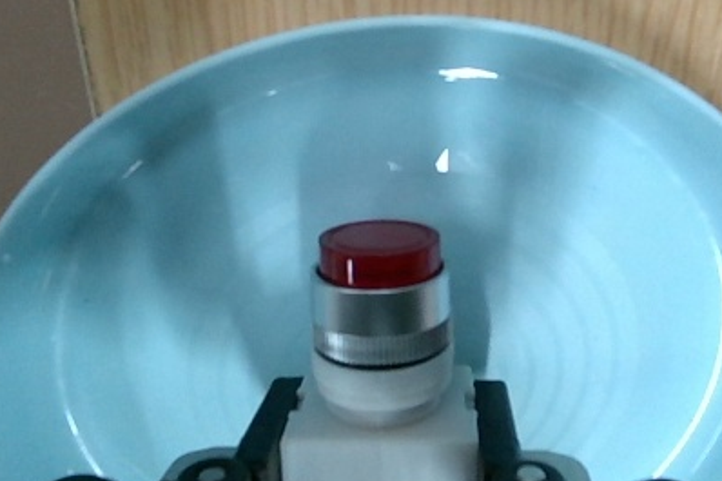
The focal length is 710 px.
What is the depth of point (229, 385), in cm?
16.2
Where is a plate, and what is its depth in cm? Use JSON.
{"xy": [630, 251], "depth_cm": 15.5}
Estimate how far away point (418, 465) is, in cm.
12.7
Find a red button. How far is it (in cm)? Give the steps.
Pixel: (380, 253)
Endpoints: (320, 254), (439, 254)
Size in the image = 439 − 320 = 119 px
Physical size ≈ 2.2 cm
Depth = focal length × physical size ÷ size in the image = 710 × 2.2 ÷ 119 = 13.1 cm
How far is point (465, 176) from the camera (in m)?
0.146
